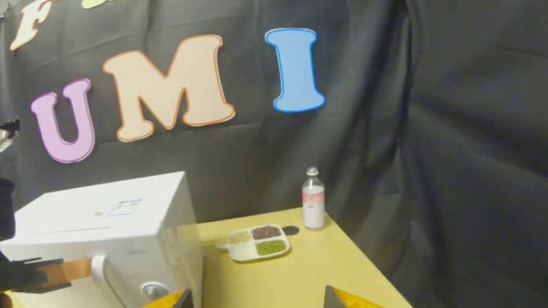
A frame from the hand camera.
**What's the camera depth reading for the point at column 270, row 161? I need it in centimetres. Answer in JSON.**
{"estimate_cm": 77.4}

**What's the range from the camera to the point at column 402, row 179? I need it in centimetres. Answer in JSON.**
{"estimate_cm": 83.3}

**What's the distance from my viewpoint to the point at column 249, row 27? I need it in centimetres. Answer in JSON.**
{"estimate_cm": 65.9}

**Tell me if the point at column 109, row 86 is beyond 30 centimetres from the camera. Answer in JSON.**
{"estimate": true}

